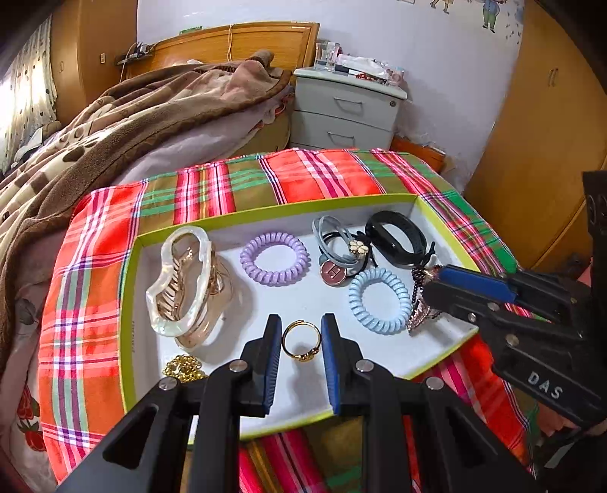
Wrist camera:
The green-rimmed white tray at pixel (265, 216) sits 18.8 cm from the camera.
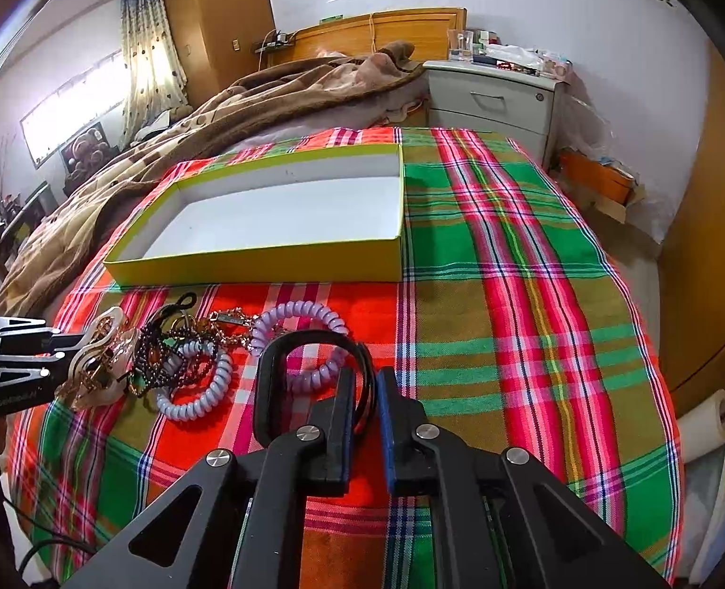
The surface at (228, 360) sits 14.9 cm from the camera.
